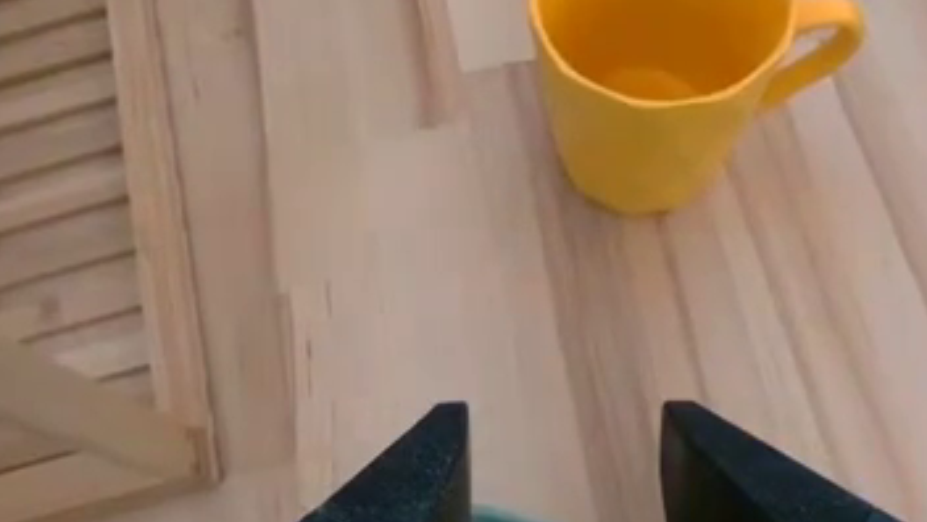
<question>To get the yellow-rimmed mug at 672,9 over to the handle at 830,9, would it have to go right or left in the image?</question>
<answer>right</answer>
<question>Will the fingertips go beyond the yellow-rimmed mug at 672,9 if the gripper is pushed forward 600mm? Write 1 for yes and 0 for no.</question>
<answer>1</answer>
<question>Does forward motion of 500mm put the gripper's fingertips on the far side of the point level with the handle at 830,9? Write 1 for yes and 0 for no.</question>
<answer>1</answer>
